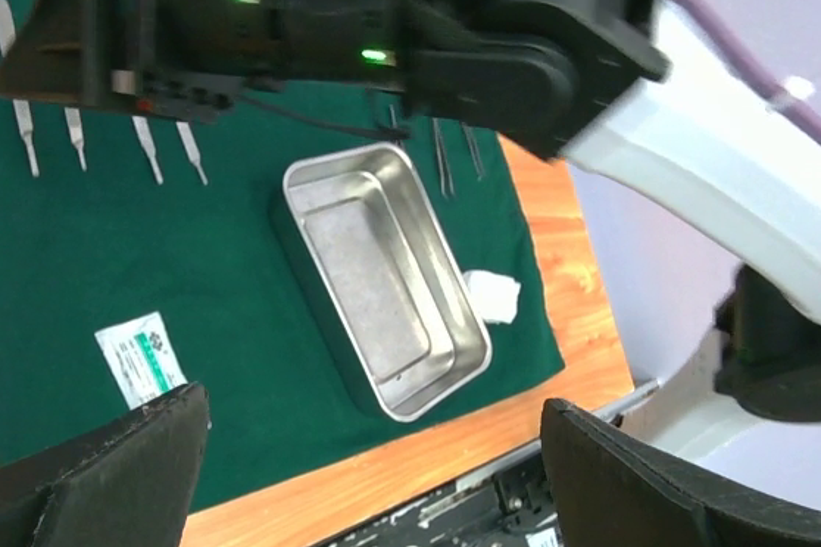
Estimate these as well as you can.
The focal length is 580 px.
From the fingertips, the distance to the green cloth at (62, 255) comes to 33cm.
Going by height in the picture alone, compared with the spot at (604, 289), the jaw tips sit lower.
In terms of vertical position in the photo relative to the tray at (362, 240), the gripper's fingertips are further down.
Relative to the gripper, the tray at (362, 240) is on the left.
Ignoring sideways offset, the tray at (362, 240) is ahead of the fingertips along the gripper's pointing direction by 35cm.
